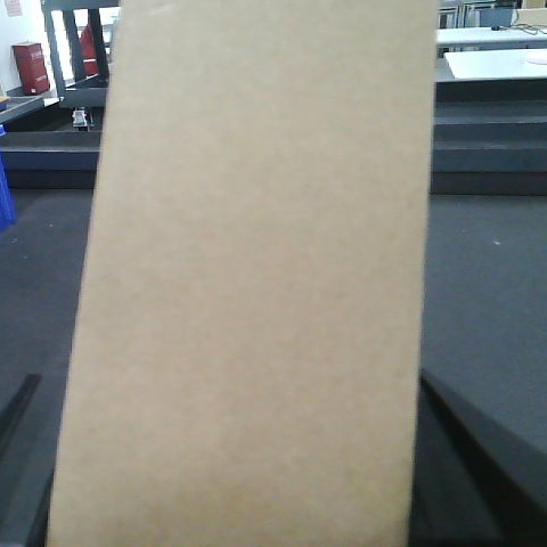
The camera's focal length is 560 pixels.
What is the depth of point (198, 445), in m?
0.083
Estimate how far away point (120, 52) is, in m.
0.089
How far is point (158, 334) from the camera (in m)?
0.084
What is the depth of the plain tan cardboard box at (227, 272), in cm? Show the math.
Actual size ≈ 5.1 cm
Edge pixels: (84, 264), (423, 283)
Size in pixels = √((423 − 84)² + (283 − 264)²) = 340 px
Distance = focal length × actual size ÷ size in pixels = 560 × 5.1 ÷ 340 = 8.4 cm
